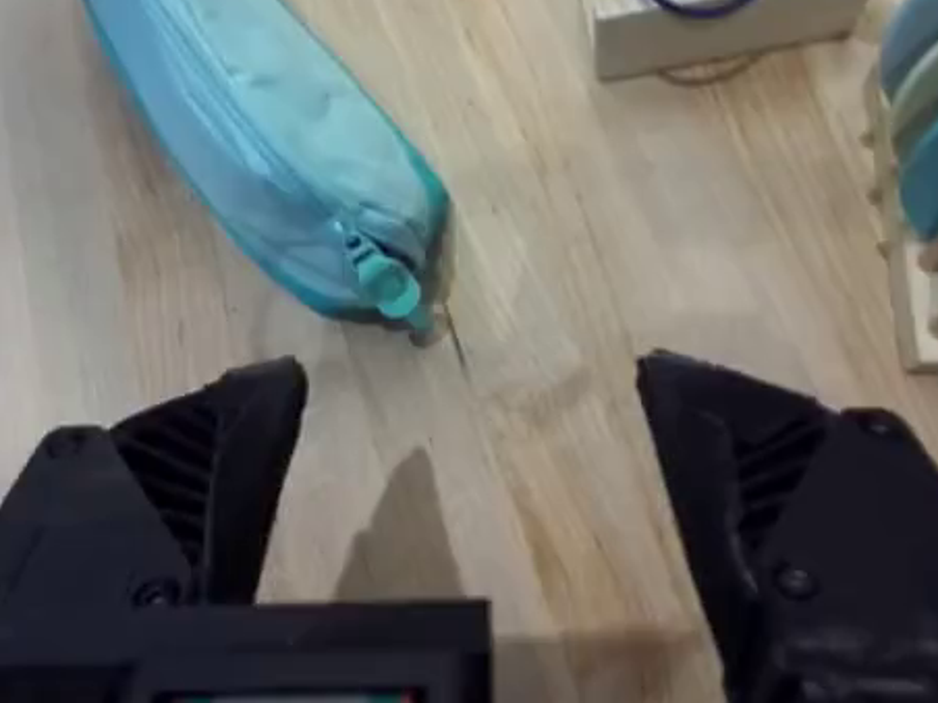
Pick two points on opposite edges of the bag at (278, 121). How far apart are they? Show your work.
True size ≈ 8.0 cm
Edge pixels: (198, 193), (343, 65)
Apparent size = √((343 − 198)² + (193 − 65)²) = 193 px
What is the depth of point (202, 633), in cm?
9.9
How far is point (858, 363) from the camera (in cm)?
28.7
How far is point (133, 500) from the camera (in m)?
0.126
